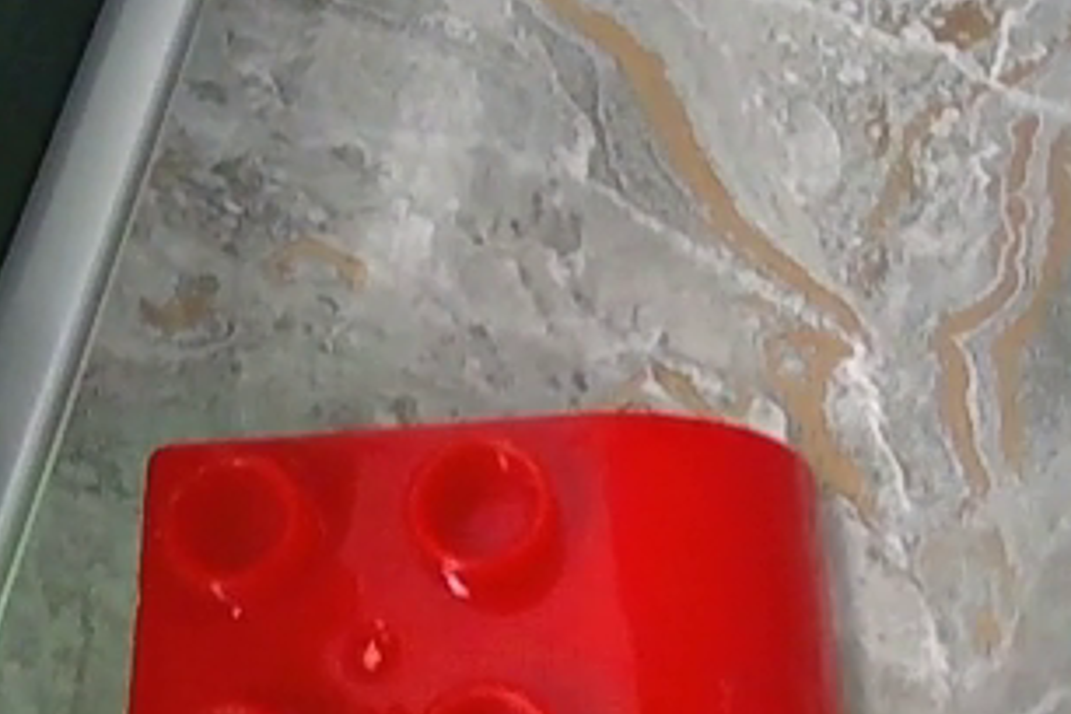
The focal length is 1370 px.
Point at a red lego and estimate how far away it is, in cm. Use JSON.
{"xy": [481, 670], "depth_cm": 8.7}
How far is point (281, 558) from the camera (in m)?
0.088
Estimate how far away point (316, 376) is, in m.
0.117
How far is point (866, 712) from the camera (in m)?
0.103
